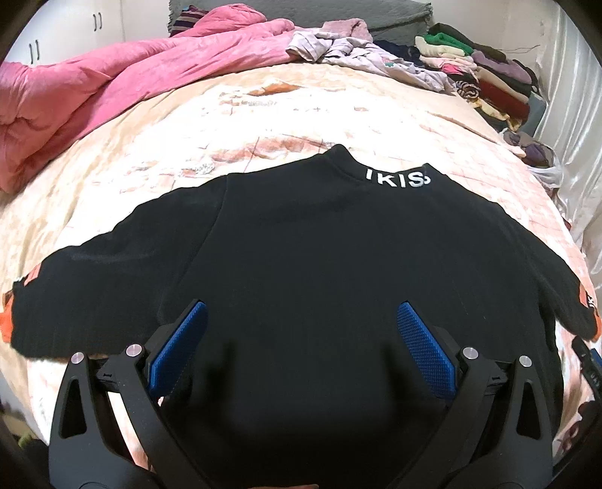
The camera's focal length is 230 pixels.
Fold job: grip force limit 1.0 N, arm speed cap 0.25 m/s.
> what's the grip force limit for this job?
1.0 N
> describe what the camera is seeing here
A black long-sleeved top with white lettering at the collar is spread out on a bed, with gripper jaws in the foreground and piles of fabric and clothes at the back.
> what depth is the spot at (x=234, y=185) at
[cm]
21.6 cm
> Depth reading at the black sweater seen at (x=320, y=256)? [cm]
18.0 cm
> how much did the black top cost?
Can't tell from the photo.
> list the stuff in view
A black top, a patterned bed cover, a pink blanket, a pile of clothes, white cabinet doors, a pale curtain and gripper jaws.
